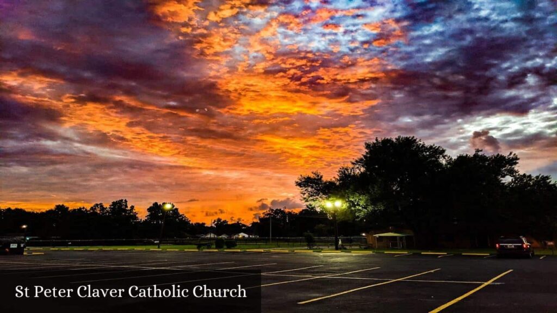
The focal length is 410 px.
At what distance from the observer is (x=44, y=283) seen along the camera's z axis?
45.6 ft

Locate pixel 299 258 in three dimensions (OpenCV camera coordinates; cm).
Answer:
(146, 696, 2755)

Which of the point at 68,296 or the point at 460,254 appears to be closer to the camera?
the point at 68,296

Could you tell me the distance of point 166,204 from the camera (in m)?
52.1

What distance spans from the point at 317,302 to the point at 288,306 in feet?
2.90

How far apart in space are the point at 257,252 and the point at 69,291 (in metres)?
26.5

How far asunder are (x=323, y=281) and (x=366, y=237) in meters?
46.5

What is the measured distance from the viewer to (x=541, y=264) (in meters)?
21.7

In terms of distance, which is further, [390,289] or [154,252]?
[154,252]

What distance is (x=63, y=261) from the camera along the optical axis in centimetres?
2562

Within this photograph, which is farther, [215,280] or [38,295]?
[215,280]

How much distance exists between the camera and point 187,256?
103ft

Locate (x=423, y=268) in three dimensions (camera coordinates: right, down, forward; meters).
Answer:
(6.95, 5.36, 19.45)

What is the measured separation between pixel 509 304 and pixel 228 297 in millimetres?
6953

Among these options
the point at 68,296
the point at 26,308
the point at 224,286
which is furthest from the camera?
the point at 224,286

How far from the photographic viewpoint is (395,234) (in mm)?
46469

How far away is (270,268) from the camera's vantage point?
65.6ft

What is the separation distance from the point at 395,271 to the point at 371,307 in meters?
8.96

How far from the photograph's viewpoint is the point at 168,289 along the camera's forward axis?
12477 mm

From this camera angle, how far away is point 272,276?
16.0 meters

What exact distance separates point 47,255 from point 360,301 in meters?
33.4

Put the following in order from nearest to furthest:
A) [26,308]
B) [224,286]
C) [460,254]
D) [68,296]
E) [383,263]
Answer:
1. [26,308]
2. [68,296]
3. [224,286]
4. [383,263]
5. [460,254]

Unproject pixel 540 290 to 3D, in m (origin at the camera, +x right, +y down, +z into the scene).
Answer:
(7.49, 3.85, 11.61)
